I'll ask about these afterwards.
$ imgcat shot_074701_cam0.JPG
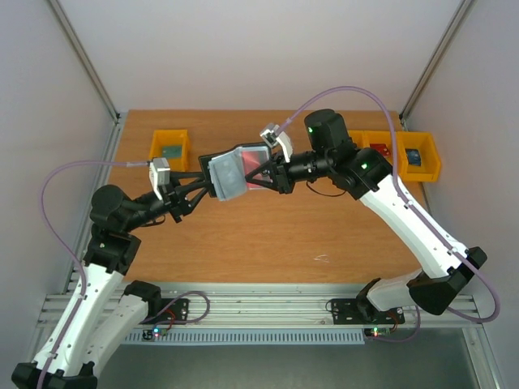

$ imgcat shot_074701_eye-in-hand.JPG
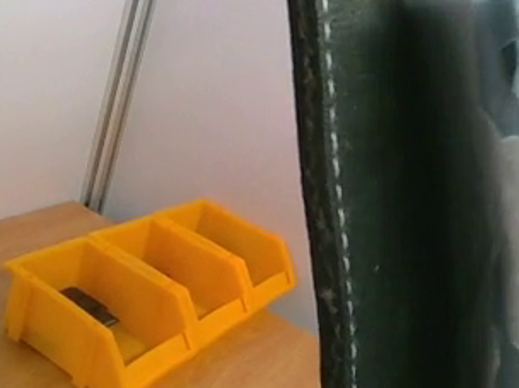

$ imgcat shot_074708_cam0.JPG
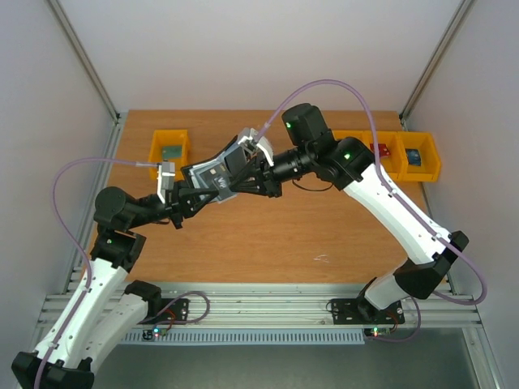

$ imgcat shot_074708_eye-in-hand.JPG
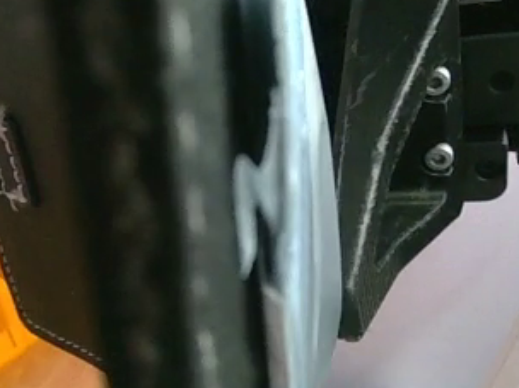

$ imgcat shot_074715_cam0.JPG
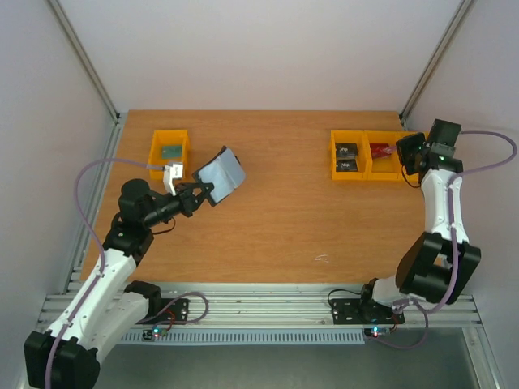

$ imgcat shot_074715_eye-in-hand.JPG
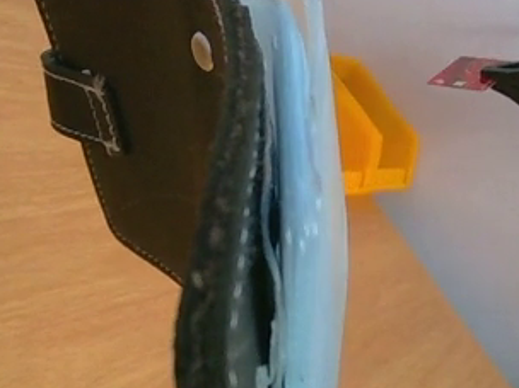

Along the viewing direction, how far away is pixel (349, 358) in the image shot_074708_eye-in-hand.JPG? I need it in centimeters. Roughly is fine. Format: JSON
{"value_cm": 86}
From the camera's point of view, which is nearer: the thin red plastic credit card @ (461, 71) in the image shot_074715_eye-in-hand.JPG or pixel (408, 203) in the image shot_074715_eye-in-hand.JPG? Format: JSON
{"value": "thin red plastic credit card @ (461, 71) in the image shot_074715_eye-in-hand.JPG"}
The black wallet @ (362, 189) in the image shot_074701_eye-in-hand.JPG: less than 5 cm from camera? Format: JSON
{"value": false}
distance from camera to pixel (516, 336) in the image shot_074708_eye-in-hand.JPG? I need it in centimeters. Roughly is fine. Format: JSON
{"value_cm": 47}
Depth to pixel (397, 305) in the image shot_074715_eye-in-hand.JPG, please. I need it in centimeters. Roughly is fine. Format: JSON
{"value_cm": 70}
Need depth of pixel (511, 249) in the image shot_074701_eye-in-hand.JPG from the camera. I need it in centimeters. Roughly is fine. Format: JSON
{"value_cm": 10}
